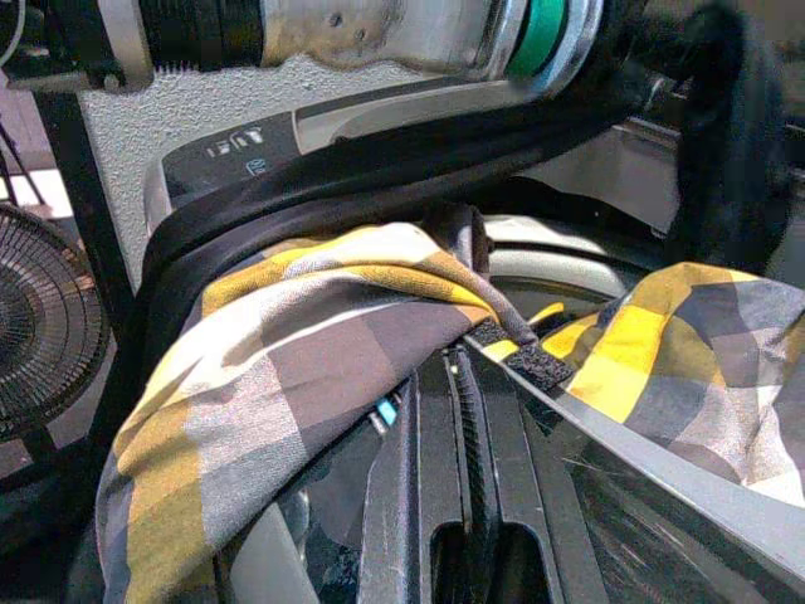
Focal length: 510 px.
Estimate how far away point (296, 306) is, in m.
0.138
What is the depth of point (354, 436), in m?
0.120
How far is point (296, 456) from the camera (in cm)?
11.9
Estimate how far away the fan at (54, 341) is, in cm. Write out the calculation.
Actual span: about 26.1 cm
Opposite edges: (54, 228), (54, 418)
Span in the image = 418 - 228 = 190 px
Depth = focal length * actual span / span in the image = 510 * 26.1 / 190 = 70.1 cm
